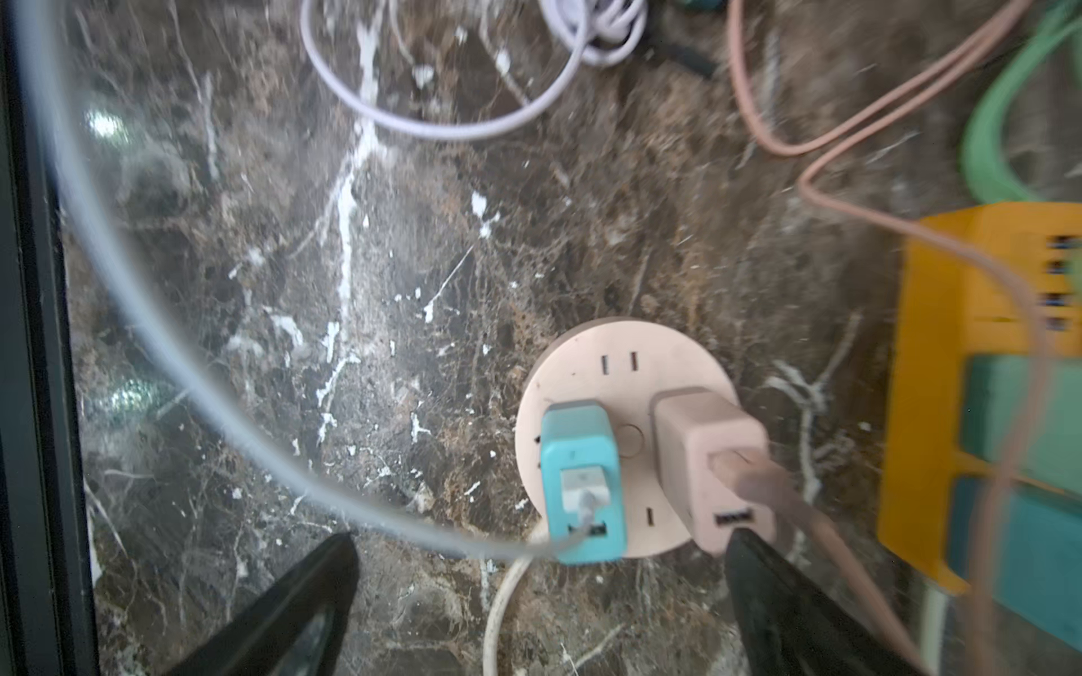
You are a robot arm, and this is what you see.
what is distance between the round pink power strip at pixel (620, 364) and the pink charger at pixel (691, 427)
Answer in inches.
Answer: Just about 1.9 inches.
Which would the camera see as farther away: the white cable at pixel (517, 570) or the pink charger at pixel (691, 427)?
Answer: The white cable.
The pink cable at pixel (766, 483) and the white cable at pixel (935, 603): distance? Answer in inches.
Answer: Best guess: 7.5 inches.
